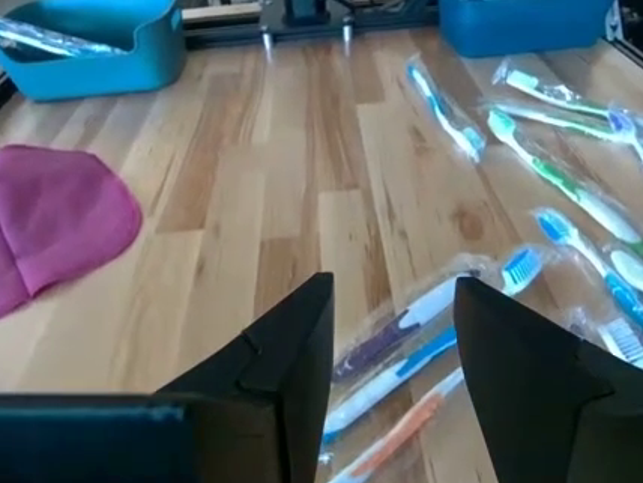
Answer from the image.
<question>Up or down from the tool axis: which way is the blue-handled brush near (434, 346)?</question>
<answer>You'd move down.</answer>
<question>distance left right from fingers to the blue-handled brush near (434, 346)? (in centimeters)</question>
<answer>Approximately 3.6 centimetres to the right.</answer>
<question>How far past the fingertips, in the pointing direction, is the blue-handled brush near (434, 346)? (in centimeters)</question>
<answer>Something like 13.4 centimetres.</answer>
